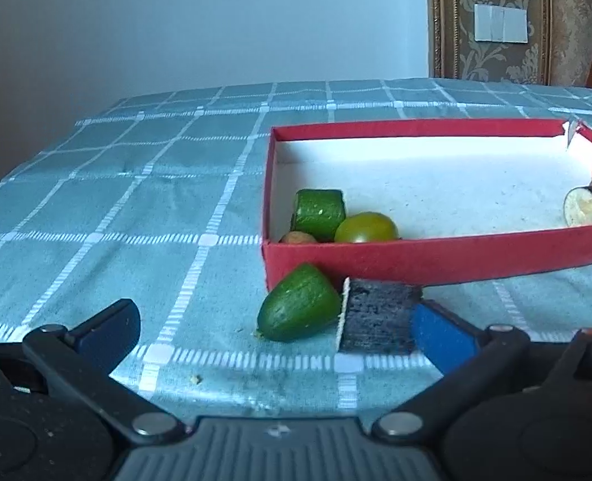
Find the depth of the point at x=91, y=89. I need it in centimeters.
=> 79.3cm.
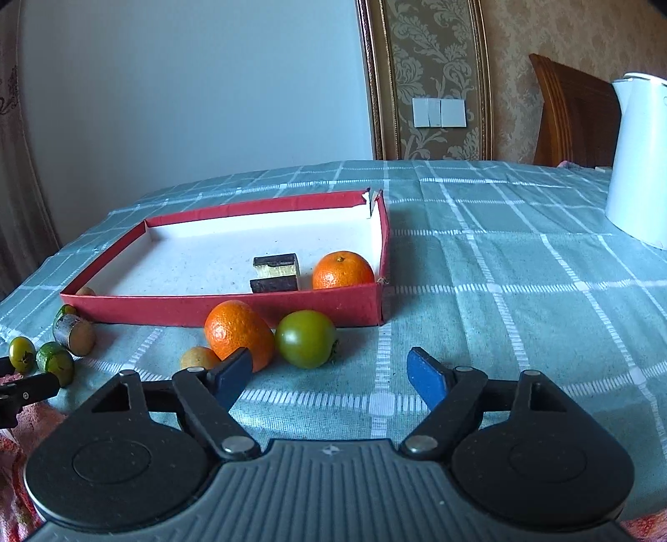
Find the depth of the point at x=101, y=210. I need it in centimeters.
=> 87.5cm.
